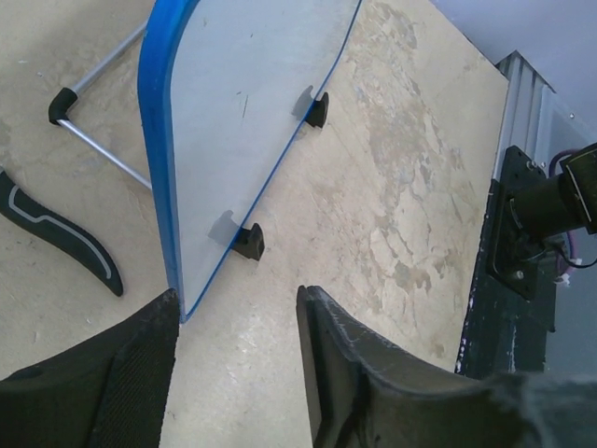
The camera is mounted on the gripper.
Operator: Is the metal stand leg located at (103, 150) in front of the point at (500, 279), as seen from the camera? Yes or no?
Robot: Yes.
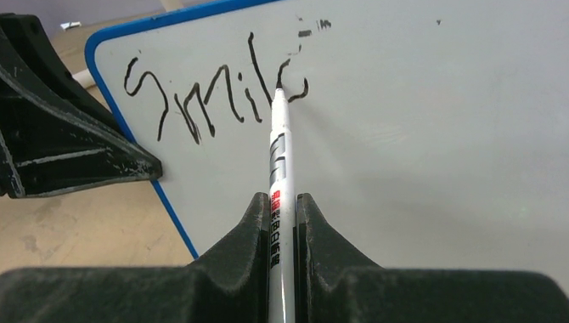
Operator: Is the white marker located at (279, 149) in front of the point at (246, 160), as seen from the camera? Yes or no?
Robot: Yes.
